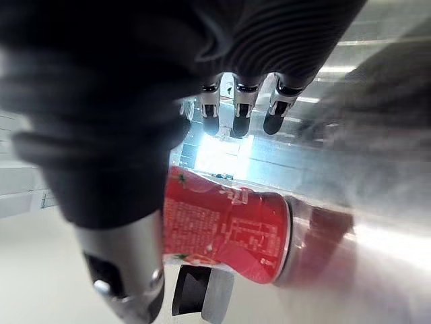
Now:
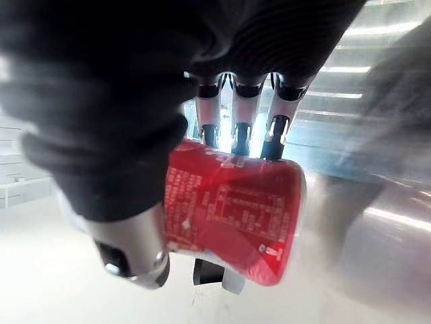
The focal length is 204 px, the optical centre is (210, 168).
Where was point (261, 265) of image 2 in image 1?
moved
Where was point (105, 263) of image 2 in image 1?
on the gripper
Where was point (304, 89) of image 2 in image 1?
on the gripper
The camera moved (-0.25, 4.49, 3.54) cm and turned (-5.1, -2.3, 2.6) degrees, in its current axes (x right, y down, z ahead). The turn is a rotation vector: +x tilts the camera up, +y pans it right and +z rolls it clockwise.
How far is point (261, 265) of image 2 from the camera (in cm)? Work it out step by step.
Same point in image 1: it moved, so can't triangulate
Depth ≈ 9.7 cm
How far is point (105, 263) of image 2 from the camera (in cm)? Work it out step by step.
Same point in image 1: it moves with the camera, so can't triangulate
Depth ≈ 7.3 cm
